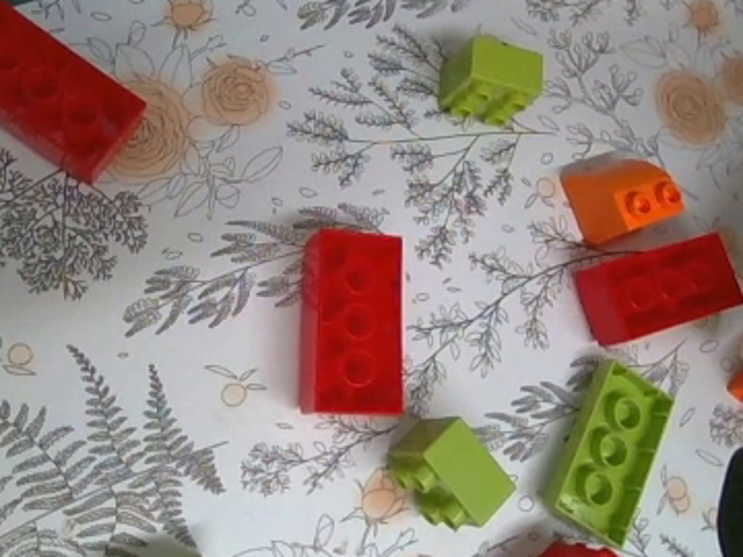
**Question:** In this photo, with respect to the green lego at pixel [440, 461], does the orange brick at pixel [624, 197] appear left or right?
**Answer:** Right.

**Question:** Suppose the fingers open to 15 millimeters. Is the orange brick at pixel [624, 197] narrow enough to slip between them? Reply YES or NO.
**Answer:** NO.

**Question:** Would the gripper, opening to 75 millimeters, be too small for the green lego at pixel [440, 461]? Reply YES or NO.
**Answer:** NO.

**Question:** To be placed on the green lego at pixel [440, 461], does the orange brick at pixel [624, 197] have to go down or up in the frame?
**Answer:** Down.

